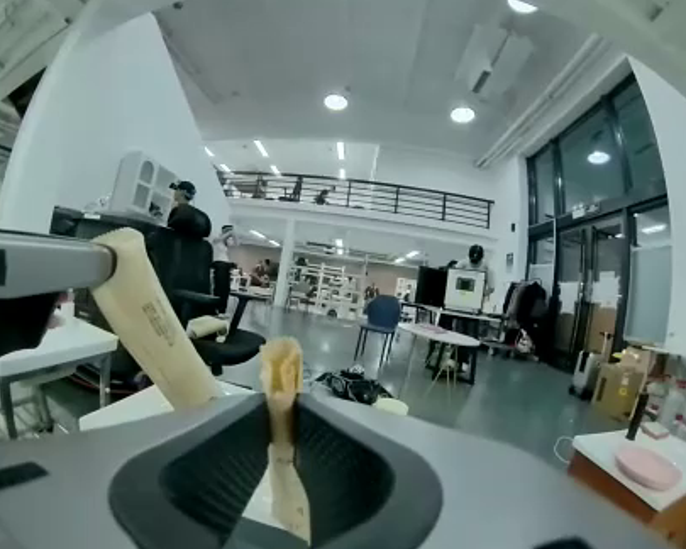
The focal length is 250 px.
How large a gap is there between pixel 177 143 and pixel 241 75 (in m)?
3.898

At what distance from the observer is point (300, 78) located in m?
5.189

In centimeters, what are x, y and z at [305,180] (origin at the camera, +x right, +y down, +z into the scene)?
(-99.1, -265.7, 687.8)

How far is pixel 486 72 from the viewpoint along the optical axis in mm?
3363

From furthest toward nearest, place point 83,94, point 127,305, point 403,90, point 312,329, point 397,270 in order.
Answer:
point 397,270, point 403,90, point 312,329, point 83,94, point 127,305

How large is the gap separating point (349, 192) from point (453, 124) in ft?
10.611

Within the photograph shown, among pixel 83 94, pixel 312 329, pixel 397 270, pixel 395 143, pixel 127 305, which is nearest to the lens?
pixel 127 305

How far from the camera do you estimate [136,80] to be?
5.802 feet

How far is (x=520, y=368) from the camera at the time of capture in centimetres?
358.1

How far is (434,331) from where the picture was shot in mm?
1549

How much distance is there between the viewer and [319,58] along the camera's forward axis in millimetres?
4592

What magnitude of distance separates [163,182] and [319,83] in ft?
15.871

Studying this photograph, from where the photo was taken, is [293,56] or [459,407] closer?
[459,407]

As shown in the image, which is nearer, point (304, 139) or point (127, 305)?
point (127, 305)

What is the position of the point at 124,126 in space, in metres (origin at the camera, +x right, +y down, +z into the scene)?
(-2.202, -1.588, 1.813)

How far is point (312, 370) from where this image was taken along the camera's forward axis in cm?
231.4

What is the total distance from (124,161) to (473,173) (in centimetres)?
745.3

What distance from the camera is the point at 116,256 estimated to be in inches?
4.53

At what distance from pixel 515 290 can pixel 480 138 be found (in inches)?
161.43

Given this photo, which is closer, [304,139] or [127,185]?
[127,185]

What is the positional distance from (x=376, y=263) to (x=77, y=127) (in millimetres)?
7106

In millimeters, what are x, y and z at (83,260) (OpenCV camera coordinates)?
(-142, -8, 97)

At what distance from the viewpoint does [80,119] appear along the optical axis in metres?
1.278
